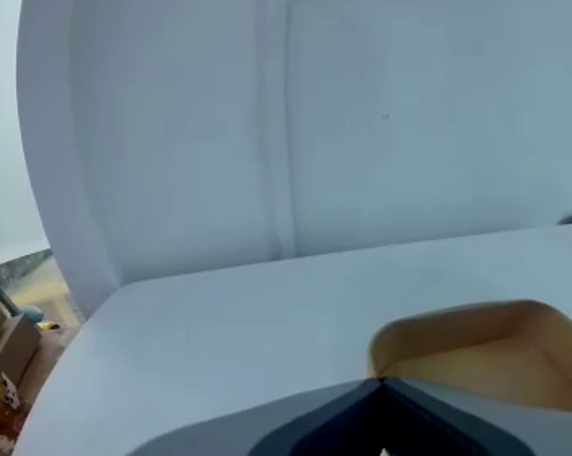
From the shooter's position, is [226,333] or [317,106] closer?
[226,333]

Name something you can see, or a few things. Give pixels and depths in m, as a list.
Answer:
- container [498, 346]: 0.146 m
- white wall [384, 64]: 0.337 m

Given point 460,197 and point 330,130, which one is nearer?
point 330,130

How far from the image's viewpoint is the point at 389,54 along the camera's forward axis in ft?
1.085

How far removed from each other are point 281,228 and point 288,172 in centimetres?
8.9

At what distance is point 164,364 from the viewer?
22.6 centimetres

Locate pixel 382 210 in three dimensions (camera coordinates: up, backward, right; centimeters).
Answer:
(3.6, -41.8, 17.0)

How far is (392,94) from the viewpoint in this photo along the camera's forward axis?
1.162 feet

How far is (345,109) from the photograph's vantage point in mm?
359

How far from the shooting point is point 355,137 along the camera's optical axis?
0.375 m

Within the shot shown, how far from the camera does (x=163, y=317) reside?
0.292 metres

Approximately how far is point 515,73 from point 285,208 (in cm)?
58.3

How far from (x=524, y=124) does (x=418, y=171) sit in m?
0.335

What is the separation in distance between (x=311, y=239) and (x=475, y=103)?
417 mm

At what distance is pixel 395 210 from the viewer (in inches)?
16.56

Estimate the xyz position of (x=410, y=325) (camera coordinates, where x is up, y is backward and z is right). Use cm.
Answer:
(-7.5, -16.0, 9.2)

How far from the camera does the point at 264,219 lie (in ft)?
1.325

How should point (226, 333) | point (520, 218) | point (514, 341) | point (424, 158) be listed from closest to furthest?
1. point (514, 341)
2. point (226, 333)
3. point (424, 158)
4. point (520, 218)
